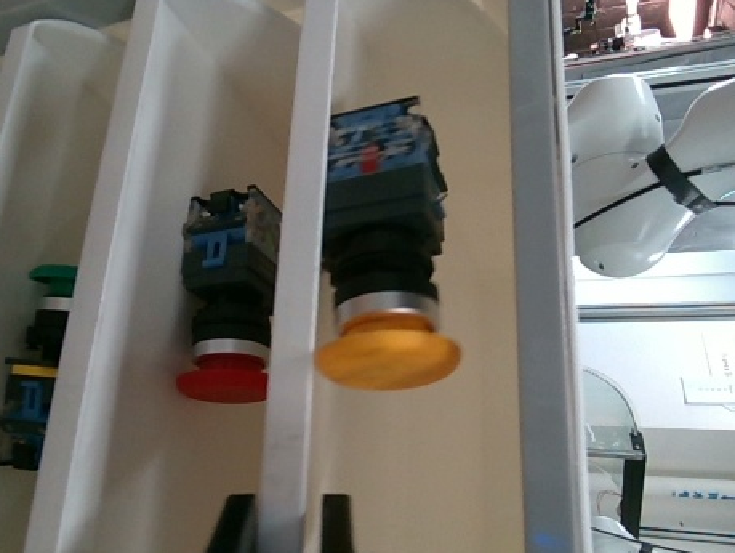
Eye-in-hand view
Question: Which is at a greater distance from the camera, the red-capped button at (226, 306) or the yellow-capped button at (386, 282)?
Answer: The red-capped button

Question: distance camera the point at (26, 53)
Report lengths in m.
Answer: Around 0.238 m

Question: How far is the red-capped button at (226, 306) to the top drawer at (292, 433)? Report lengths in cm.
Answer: Around 7.8 cm

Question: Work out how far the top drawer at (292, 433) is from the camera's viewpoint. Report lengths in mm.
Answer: Around 153 mm

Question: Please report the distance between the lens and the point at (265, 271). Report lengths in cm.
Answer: Around 22.0 cm

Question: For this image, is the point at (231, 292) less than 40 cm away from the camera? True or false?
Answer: True

